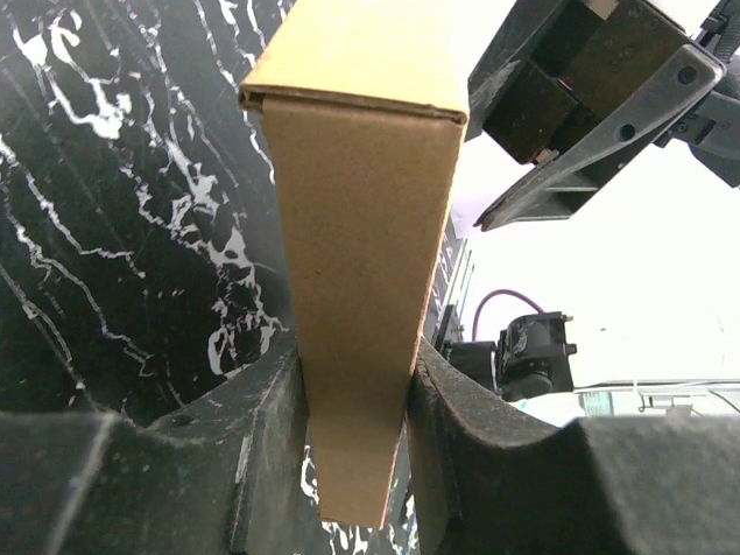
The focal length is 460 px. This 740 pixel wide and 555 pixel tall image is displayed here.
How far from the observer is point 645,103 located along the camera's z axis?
220 mm

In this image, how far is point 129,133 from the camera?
7.14 inches

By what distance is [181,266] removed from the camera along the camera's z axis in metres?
0.199

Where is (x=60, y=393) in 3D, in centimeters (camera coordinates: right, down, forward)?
(-10.0, 3.8, 14.4)

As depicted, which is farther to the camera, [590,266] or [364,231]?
[590,266]

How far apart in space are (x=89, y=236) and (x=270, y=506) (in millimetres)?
124

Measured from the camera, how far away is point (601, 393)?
0.743 m

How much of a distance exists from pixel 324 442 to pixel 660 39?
0.242 metres

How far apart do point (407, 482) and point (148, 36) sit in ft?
1.284

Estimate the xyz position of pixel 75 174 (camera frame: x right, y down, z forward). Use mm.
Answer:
(-104, -36, 158)

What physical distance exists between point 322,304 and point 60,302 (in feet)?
0.347

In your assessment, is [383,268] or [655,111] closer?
[383,268]

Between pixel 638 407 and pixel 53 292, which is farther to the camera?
pixel 638 407

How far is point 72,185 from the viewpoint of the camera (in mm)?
157

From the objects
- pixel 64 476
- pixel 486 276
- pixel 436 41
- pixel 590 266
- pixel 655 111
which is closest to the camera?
pixel 64 476

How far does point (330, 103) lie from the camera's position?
67mm

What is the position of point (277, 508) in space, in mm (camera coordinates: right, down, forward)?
(-19, 48, 94)

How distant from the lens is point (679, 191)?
0.653 metres

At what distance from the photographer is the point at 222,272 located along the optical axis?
8.77 inches

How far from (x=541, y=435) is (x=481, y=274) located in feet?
2.542

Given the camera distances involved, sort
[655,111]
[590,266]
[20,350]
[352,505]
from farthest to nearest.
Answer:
[590,266] > [655,111] > [352,505] > [20,350]

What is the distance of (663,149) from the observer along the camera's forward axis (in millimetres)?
629

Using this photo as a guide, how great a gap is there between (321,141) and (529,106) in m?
0.241
